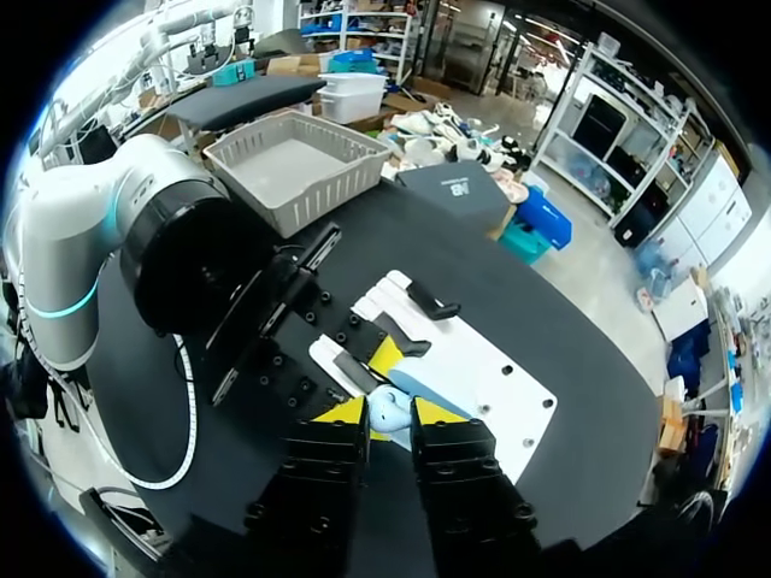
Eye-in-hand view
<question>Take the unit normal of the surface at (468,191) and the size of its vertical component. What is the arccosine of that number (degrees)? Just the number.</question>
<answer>12</answer>
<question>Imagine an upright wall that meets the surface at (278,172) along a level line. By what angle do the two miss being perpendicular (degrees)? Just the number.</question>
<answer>1</answer>
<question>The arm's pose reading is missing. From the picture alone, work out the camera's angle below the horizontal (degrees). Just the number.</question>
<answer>58</answer>
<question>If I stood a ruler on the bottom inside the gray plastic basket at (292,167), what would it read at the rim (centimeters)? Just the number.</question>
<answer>7.9</answer>
